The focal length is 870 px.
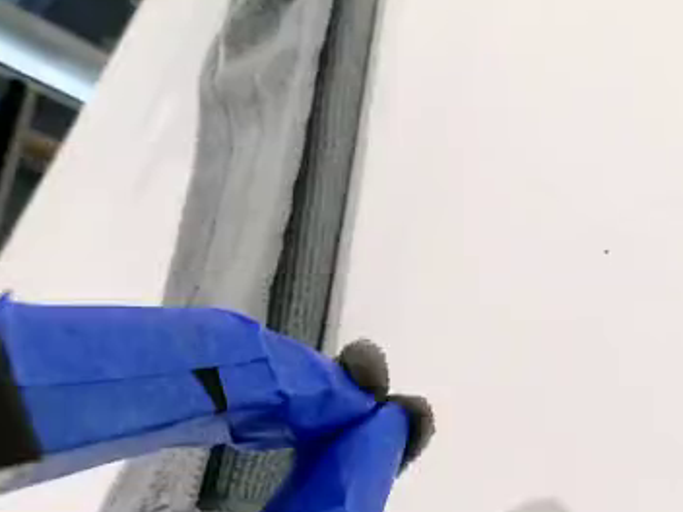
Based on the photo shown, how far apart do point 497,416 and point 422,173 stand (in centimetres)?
8.2

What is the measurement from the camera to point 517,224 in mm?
187

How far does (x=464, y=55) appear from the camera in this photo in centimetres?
23.6

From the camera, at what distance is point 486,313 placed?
18.3cm

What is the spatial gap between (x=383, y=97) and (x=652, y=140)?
0.120 m

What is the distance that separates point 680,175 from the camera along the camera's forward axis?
151 mm

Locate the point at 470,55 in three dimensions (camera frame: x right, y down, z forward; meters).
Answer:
(0.034, -0.053, 0.233)

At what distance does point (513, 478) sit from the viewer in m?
0.157

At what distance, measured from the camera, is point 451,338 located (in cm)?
19.0

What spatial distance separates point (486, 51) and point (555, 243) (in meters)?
0.074

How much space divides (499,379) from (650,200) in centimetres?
4.6

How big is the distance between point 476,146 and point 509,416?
0.075 metres

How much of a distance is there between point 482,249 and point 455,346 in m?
0.023

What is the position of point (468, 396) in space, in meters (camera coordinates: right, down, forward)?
(0.026, 0.029, 0.177)

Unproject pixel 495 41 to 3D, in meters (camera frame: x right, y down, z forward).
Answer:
(0.039, -0.054, 0.224)

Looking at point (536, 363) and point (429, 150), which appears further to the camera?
point (429, 150)

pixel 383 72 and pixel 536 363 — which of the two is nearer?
pixel 536 363

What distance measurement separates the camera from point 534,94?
0.200m

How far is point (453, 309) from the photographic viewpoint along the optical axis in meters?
0.194

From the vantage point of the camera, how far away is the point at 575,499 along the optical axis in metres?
0.142
